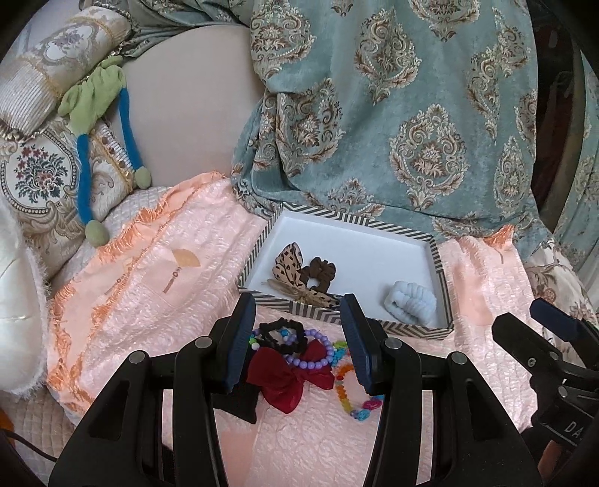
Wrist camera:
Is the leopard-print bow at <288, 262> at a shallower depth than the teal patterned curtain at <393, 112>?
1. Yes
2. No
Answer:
1
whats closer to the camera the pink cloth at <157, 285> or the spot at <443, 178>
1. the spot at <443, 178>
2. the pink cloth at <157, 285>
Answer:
2
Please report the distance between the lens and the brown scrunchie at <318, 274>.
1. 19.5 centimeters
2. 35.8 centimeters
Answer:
2
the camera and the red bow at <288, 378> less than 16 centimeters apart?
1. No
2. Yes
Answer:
1
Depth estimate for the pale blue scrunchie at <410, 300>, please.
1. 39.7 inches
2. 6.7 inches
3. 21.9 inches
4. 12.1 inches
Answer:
4
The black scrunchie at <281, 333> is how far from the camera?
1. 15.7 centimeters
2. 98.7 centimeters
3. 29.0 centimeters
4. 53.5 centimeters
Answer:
3
